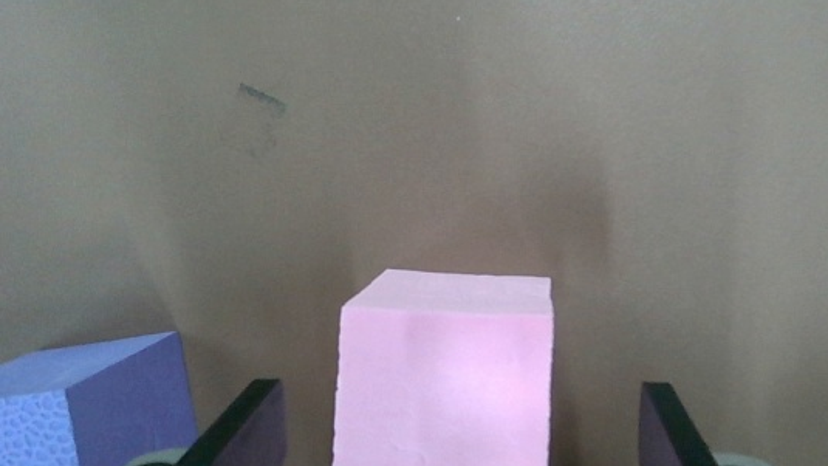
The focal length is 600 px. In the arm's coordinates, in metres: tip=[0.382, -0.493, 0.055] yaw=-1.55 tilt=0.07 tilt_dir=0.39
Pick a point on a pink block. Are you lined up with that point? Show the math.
Pink block: pixel (444, 409)
Going straight down, the gripper lands at: (464, 409)
Gap right in the picture: about -0.006 m
Gap up in the picture: about 0.000 m
Picture right, in the arm's axes = (cos(yaw), sin(yaw)) = (cos(-1.55), sin(-1.55)) = (0.021, -1.000)
Picture up, in the arm's axes = (-sin(yaw), cos(yaw)) = (1.000, 0.021)
Move = gap right * picture right + gap up * picture up = -0.006 * (0.021, -1.000) + 0.000 * (1.000, 0.021) = (0.000, 0.006) m
New position = tip + move = (0.382, -0.493) + (0.000, 0.006) = (0.382, -0.487) m
Distance to move = sqrt(0.000^2 + 0.006^2) = 0.006 m
Lined up (within 0.02 m)? 0.006 < 0.02, so yes
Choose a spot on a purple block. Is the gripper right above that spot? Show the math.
Purple block: pixel (92, 415)
Going straight down, the gripper lands at: (464, 409)
Gap right in the picture: about -0.115 m
Gap up in the picture: about -0.005 m
Picture right, in the arm's axes = (cos(yaw), sin(yaw)) = (cos(-1.55), sin(-1.55)) = (0.021, -1.000)
Picture up, in the arm's axes = (-sin(yaw), cos(yaw)) = (1.000, 0.021)
Move = gap right * picture right + gap up * picture up = -0.115 * (0.021, -1.000) + (-0.005) * (1.000, 0.021) = (-0.007, 0.115) m
New position = tip + move = (0.382, -0.493) + (-0.007, 0.115) = (0.375, -0.378) m
Distance to move = sqrt((-0.007)^2 + 0.115^2) = 0.115 m
Lined up (within 0.02 m)? 0.115 >= 0.02, so no
